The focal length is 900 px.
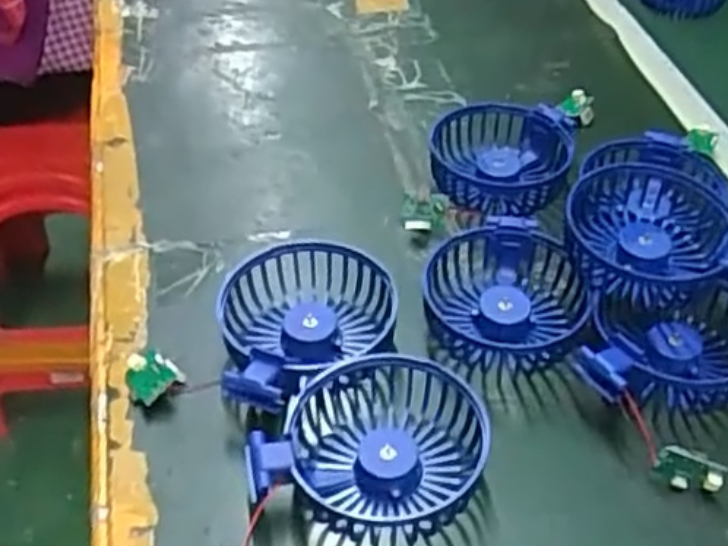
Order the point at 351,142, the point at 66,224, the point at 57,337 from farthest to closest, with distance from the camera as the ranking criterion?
the point at 66,224
the point at 57,337
the point at 351,142

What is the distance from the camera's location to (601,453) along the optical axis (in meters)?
0.424

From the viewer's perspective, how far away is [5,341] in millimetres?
1164

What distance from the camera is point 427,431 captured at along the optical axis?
43.8 centimetres

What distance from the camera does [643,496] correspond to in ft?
1.332

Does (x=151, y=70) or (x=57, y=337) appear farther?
(x=57, y=337)

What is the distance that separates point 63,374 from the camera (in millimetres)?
1202

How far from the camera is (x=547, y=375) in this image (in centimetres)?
45.7

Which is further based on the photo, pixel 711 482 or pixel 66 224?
pixel 66 224

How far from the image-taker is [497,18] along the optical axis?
2.238ft

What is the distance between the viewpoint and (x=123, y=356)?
1.551ft

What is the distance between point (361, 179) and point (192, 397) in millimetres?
186

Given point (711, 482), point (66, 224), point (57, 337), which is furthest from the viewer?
point (66, 224)

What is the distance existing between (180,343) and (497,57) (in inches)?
13.34

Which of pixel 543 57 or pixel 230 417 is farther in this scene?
pixel 543 57

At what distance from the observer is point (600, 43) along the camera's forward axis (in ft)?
2.235

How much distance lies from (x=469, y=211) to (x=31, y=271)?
1123 mm

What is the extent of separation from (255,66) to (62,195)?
0.478 metres

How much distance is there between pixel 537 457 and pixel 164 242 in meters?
0.246

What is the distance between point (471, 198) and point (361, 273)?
98 mm

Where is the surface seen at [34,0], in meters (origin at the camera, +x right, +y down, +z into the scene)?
(-0.302, -0.252, 0.867)

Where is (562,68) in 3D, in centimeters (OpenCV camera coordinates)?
(15.0, -15.5, 67.2)

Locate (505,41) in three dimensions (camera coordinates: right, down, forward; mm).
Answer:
(107, -176, 678)
